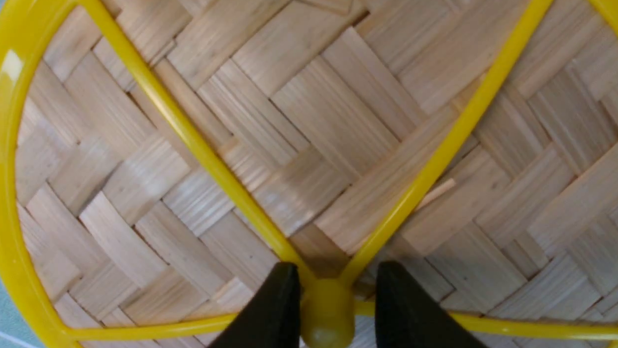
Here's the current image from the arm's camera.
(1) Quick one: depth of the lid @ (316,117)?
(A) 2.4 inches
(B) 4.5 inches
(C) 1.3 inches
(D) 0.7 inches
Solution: B
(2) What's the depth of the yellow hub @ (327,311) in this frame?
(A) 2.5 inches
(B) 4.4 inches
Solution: B
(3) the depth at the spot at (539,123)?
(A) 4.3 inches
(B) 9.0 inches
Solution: A
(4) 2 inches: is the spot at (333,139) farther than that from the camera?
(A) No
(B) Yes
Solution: B
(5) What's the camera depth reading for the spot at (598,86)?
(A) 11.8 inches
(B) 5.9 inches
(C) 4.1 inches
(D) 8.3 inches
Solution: C
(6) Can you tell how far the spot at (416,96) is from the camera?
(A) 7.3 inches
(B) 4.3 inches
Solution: B
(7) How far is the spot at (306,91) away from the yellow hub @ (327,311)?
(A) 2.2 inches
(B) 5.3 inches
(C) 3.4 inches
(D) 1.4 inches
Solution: A
